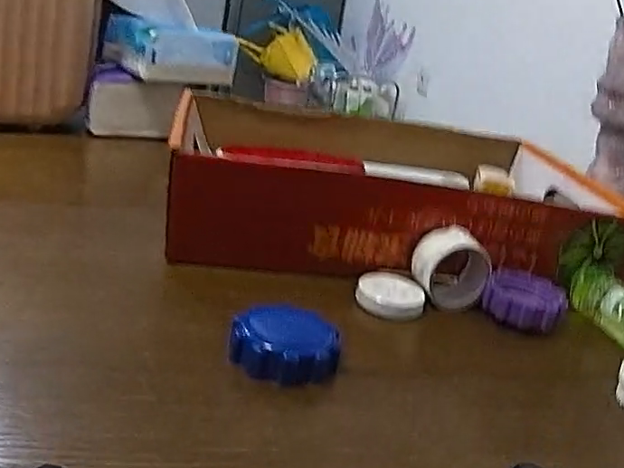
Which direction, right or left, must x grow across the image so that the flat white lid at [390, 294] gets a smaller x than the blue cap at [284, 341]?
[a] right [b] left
b
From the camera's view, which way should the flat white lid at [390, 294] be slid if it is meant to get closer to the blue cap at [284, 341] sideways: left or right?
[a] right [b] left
b
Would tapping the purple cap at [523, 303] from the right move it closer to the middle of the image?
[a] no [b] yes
b
